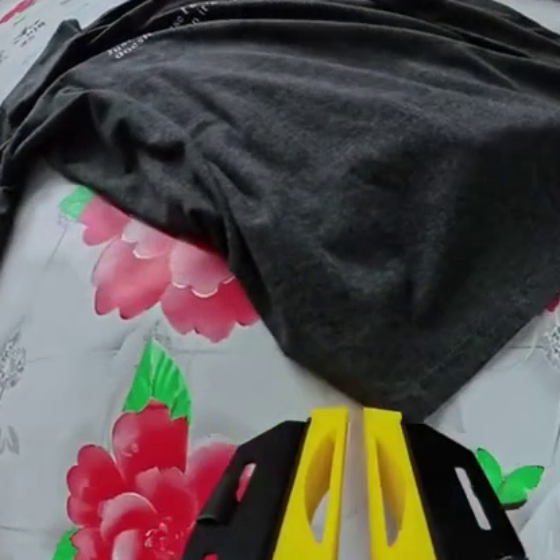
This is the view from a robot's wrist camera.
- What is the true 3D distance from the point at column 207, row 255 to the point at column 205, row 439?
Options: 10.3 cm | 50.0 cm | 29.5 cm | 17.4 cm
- 10.3 cm
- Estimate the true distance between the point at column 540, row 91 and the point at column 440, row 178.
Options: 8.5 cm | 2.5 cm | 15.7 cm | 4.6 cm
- 15.7 cm
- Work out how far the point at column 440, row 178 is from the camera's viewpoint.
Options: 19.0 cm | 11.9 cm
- 19.0 cm
